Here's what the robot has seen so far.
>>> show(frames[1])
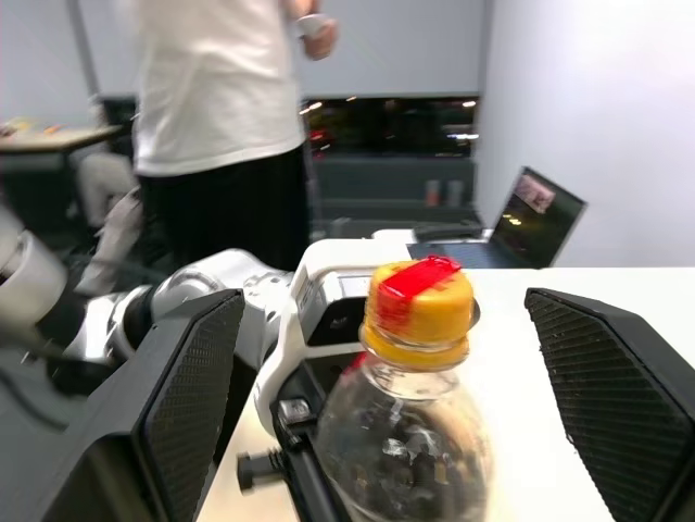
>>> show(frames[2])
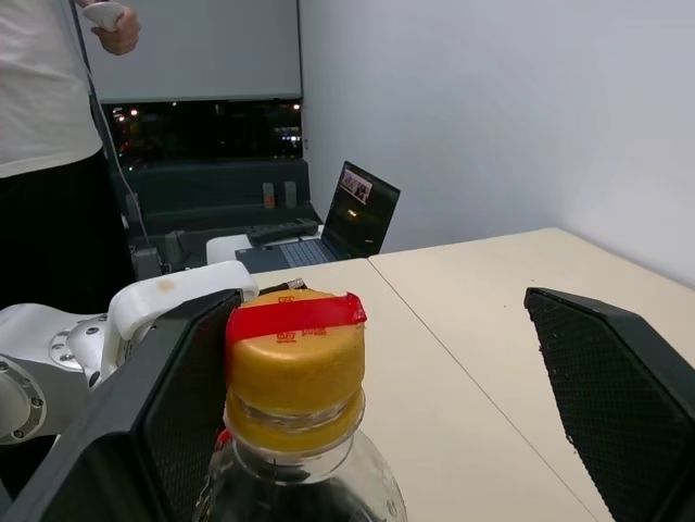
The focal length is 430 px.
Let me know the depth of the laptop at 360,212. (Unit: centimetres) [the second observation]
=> 101.4
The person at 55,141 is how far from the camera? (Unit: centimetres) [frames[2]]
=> 76.5
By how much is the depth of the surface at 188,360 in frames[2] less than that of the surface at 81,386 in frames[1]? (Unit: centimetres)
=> 24.8
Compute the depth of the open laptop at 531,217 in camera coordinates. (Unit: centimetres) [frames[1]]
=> 99.3
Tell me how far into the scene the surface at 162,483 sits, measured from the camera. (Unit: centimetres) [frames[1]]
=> 6.4
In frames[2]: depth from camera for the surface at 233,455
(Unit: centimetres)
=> 9.2
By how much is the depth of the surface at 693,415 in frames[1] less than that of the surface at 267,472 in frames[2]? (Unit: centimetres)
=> 2.9
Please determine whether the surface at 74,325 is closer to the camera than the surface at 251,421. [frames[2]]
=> nope
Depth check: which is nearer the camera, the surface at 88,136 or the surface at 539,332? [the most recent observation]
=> surface at 539,332
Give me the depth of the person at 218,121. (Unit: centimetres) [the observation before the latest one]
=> 87.5
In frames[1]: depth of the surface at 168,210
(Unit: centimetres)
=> 90.4
